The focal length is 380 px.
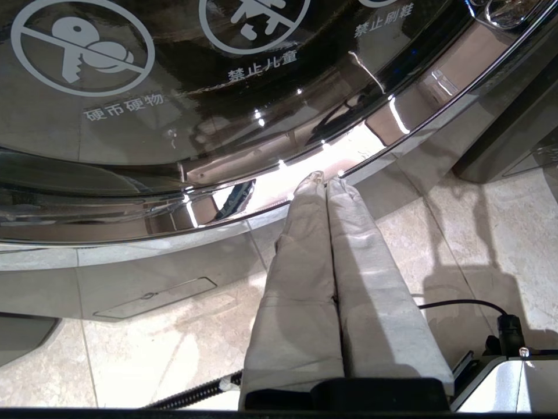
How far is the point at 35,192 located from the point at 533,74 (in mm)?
454

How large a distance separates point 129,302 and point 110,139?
36.9 centimetres

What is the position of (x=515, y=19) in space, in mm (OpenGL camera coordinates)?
(164, 132, -261)

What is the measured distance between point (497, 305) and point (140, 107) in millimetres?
683

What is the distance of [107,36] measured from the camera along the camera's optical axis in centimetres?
16.1

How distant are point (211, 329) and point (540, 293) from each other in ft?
1.93

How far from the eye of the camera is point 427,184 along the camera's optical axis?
2.043 ft

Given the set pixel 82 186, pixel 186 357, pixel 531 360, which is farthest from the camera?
pixel 186 357

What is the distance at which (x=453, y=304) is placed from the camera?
0.66m

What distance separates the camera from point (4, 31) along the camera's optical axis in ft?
0.48

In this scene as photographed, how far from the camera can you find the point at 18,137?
19.6cm

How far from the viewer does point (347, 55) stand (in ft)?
0.76

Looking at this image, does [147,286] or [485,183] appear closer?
[147,286]

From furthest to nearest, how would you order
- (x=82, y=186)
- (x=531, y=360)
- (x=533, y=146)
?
(x=533, y=146), (x=531, y=360), (x=82, y=186)

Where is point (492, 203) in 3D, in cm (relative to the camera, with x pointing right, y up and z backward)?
(41.1, 1.1, -72.4)

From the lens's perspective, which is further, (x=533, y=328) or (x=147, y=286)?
(x=533, y=328)

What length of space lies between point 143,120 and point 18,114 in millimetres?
57

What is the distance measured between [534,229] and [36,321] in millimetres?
879

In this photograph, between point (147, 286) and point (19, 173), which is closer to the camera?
point (19, 173)

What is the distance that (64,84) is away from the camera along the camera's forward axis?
0.17 meters

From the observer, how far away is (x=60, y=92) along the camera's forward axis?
0.590 feet

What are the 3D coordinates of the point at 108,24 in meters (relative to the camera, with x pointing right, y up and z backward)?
(-0.069, 0.075, -0.156)

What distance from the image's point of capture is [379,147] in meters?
0.33
